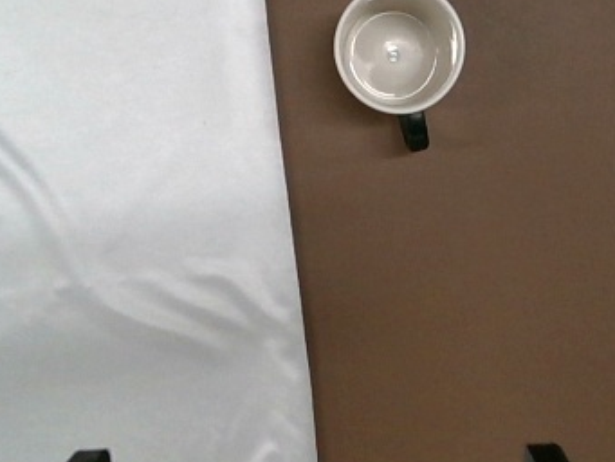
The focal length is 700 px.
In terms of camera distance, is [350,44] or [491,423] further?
[491,423]

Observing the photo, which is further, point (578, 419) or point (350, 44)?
point (578, 419)

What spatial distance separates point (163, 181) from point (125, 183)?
0.108 ft

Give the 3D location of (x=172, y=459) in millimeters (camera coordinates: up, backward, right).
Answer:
(-209, -660, -123)

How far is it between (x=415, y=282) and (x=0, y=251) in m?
0.366

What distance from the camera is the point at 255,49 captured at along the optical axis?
58.9 centimetres

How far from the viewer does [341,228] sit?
0.610 m

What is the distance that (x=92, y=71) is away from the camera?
0.603m

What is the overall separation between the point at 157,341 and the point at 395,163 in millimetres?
265

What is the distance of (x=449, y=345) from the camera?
0.621 meters

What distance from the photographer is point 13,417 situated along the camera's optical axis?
0.664 m

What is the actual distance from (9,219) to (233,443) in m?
0.281

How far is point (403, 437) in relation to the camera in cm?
64.0

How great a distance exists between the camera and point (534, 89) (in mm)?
576

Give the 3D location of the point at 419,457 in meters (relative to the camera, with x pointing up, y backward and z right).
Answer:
(-0.208, -0.642, 0.103)

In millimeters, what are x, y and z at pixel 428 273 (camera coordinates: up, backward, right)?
(-37, -611, 107)

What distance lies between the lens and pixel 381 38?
577mm

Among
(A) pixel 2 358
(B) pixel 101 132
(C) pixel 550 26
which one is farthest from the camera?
(A) pixel 2 358

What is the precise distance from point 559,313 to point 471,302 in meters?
0.080

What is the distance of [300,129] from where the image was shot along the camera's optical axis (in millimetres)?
599

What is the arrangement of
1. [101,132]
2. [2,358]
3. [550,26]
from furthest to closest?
[2,358], [101,132], [550,26]

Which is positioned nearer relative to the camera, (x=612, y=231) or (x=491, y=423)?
(x=612, y=231)

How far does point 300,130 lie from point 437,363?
24.0 cm
